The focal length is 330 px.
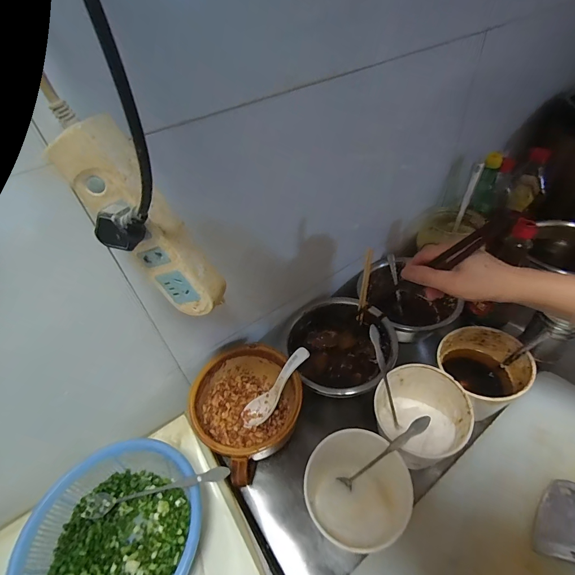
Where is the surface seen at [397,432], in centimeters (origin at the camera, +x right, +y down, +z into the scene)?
(15.2, 20.1, 45.1)

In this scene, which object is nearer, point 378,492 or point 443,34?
point 378,492

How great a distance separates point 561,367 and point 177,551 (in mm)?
614

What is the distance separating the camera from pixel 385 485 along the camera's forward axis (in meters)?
0.414

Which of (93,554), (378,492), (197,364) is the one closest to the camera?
(93,554)

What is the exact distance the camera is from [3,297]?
415 millimetres

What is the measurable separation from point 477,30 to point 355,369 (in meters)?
0.728

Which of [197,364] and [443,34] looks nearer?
[197,364]

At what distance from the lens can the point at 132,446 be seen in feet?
1.254

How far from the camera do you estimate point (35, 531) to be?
1.111 feet

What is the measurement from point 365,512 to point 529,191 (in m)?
0.663

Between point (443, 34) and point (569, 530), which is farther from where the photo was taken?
point (443, 34)

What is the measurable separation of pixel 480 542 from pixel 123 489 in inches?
16.36

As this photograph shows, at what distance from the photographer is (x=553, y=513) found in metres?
0.370

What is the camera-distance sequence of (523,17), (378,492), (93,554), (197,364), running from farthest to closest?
1. (523,17)
2. (197,364)
3. (378,492)
4. (93,554)

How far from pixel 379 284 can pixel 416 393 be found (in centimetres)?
21.9

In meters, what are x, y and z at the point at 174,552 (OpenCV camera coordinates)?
(-0.116, 0.272, 0.335)

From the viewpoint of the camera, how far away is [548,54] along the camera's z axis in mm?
720

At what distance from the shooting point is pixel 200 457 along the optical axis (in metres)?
0.428

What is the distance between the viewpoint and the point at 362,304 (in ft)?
1.809

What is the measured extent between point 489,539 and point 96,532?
1.447ft

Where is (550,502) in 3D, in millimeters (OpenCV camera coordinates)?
(305, 250, 378)

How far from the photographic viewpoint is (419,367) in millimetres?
442
